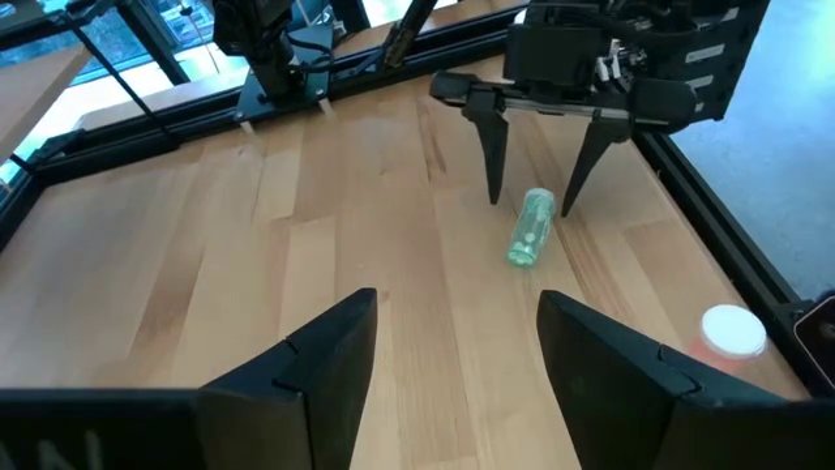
Would the left-right distance between the bottle near <531, 229> and the white cap near <735, 337> start shrinking if the bottle near <531, 229> rolled toward the right of the picture? Answer in JSON.
=> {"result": "yes"}
If the bottle near <531, 229> were slid right in the camera's view with the gripper held still, would the two get closer? Answer in JSON.
=> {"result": "no"}
Moving sideways, through which edge could the white cap near <735, 337> leave the frame after the shorter trip: right or left? Answer in JSON.
=> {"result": "right"}
After mirroring the image top-to-bottom, which would appear higher, the white cap near <735, 337> or the bottle near <531, 229>? Answer in JSON.
=> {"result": "the white cap"}
